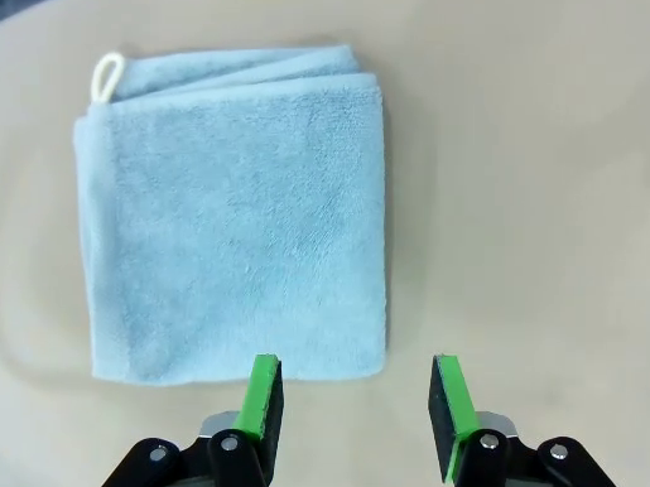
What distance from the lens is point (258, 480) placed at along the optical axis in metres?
0.086

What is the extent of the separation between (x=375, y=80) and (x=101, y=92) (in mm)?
168

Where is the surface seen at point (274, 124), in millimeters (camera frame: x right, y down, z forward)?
(-27, -64, 239)

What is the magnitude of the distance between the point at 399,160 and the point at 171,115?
0.432ft

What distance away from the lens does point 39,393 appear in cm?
34.7

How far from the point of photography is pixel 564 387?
253mm

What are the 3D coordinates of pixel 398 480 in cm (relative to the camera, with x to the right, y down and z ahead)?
(5.1, 17.0, 29.7)

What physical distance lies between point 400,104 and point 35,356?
1.151 ft

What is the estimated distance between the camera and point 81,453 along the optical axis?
14.17 inches

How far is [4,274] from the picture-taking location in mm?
314

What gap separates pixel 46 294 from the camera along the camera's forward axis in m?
0.309

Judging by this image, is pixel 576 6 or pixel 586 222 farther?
pixel 586 222

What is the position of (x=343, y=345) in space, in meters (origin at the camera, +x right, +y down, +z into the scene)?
(0.011, 0.060, 0.268)

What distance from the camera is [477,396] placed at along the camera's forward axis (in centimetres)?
26.6

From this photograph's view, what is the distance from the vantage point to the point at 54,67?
0.256 m

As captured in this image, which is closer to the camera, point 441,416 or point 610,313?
point 441,416

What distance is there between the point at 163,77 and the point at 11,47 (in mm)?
145

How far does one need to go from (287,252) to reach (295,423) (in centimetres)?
12.2

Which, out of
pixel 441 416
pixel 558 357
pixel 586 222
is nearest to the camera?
pixel 441 416

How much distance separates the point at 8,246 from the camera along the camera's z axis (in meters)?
0.305

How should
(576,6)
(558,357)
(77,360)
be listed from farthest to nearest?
1. (77,360)
2. (558,357)
3. (576,6)

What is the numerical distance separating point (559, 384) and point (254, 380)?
214 mm

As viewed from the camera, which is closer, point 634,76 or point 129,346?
point 634,76
